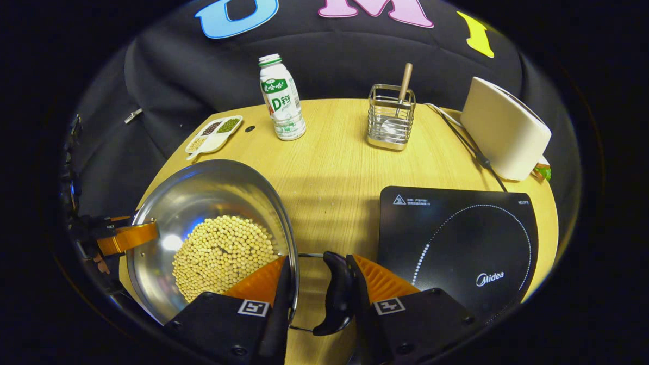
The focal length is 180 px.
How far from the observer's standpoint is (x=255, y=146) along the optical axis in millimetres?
360

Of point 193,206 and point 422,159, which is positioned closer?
point 193,206

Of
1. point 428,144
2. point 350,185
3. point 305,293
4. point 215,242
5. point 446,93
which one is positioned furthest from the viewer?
point 446,93

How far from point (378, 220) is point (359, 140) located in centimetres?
18.7

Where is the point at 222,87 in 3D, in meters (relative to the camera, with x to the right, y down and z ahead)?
(-0.391, -0.420, 0.495)

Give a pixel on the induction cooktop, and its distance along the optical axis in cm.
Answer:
(459, 237), 13.7 cm

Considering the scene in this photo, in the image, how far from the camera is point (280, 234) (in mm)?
166

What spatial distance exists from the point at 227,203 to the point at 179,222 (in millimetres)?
100

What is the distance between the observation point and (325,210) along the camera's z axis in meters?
0.24

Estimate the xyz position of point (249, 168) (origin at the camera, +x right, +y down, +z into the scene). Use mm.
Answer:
(-74, -15, 161)

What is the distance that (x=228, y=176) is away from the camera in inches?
7.23

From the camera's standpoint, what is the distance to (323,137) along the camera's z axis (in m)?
0.35

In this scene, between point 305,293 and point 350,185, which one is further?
point 350,185

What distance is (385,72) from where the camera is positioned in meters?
0.46

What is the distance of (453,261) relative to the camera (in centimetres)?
12.3

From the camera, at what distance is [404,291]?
0.240 ft

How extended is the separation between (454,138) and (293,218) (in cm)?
39.5

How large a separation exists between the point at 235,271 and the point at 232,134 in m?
0.40
